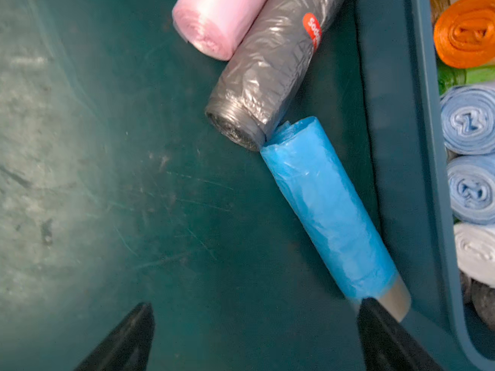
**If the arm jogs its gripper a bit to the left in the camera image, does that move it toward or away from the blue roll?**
Away from.

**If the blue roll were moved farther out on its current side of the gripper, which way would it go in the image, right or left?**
Right.

